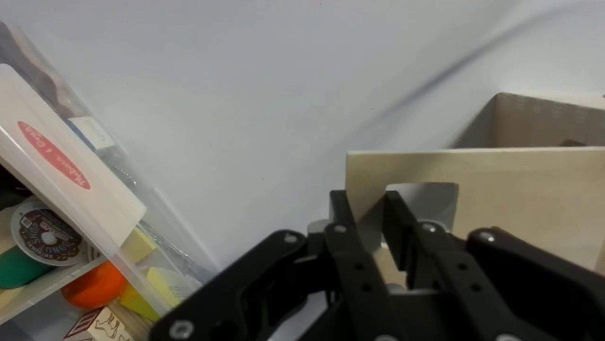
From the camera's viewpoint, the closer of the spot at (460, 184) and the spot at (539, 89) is the spot at (460, 184).
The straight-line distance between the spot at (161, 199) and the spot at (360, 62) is 20 cm.
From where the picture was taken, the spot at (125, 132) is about 29 cm away.
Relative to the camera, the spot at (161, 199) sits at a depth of 31 cm.
